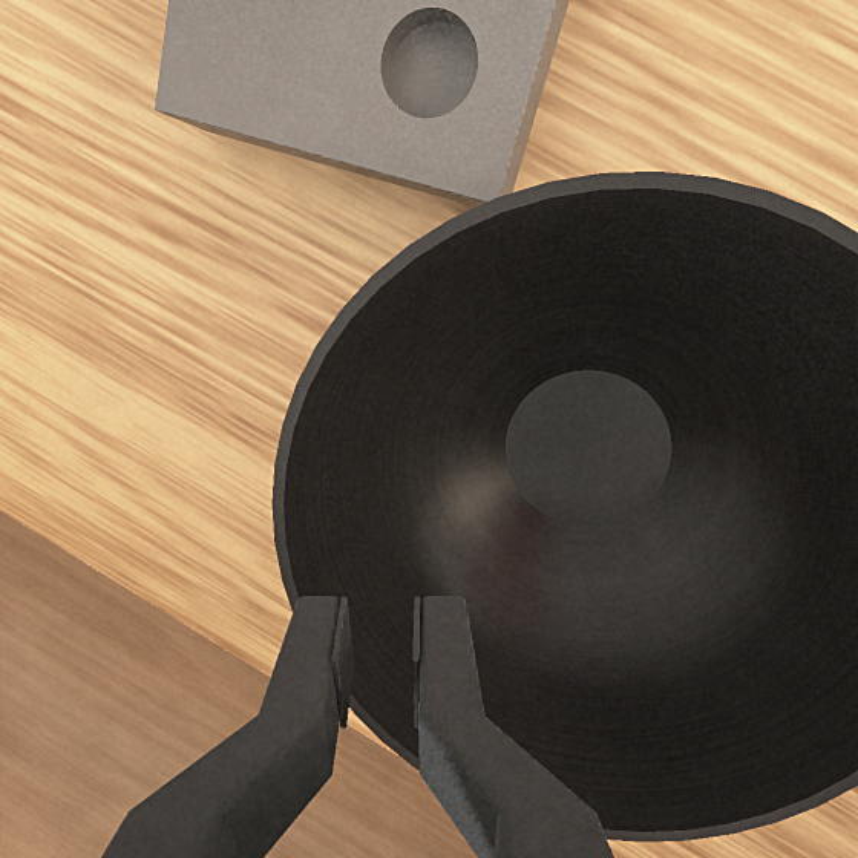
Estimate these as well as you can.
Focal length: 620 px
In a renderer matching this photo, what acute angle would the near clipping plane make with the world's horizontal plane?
18 degrees
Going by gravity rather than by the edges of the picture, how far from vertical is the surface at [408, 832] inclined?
0 degrees
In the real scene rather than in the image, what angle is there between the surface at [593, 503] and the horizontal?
0 degrees
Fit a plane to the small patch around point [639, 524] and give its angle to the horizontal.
35 degrees
